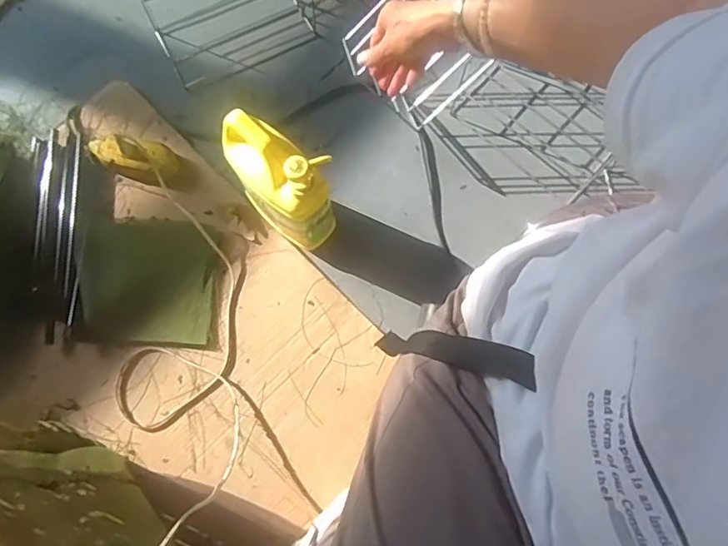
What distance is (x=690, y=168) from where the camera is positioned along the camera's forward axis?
0.692 ft

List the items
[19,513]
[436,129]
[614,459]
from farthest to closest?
[436,129]
[19,513]
[614,459]

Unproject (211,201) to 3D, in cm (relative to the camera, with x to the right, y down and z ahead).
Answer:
(-23.6, -11.2, 84.5)

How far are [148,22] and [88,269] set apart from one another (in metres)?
0.448

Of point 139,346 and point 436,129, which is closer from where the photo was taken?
point 139,346

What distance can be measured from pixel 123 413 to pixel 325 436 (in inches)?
11.18

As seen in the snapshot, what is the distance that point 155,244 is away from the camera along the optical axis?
0.821 metres

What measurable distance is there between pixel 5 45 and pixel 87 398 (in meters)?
0.637

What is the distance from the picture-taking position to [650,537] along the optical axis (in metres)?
0.216

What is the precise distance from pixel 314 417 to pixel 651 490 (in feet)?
1.965

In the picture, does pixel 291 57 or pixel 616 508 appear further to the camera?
pixel 291 57

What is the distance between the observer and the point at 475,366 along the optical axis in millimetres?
390

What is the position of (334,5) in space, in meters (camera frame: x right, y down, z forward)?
(-0.053, -0.477, 0.970)

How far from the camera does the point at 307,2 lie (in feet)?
3.161

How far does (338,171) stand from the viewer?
878mm

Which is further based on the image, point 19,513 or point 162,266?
point 162,266

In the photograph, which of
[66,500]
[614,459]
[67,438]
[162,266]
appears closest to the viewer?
[614,459]

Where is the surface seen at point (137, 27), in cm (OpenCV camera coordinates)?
(-38.9, -42.2, 93.8)

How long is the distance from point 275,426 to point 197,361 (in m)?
0.146

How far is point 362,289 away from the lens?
820 mm

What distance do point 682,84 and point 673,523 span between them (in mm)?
176

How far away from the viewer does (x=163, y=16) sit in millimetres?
932

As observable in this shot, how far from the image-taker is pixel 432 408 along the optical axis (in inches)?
15.75
